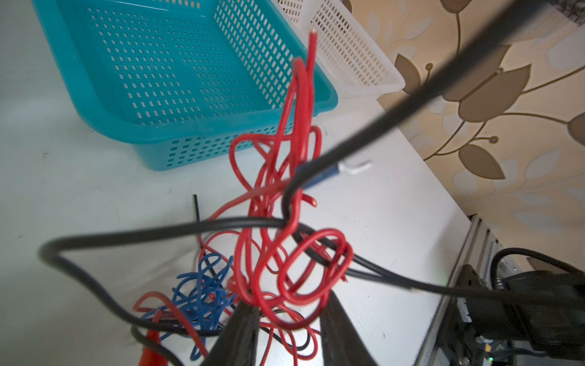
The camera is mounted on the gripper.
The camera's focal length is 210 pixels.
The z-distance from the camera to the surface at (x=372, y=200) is 37.8 cm.
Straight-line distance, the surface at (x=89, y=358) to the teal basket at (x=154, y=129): 16.2 cm.
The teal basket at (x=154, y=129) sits 13.9 cm from the camera.
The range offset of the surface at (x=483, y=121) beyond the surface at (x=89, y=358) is 35.5 cm.
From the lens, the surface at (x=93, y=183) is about 19.6 cm away.
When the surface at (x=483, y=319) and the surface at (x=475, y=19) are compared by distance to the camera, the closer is the surface at (x=483, y=319).
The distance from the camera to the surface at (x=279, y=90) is 32.9 cm.
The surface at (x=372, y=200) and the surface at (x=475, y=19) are 46.6 cm apart.
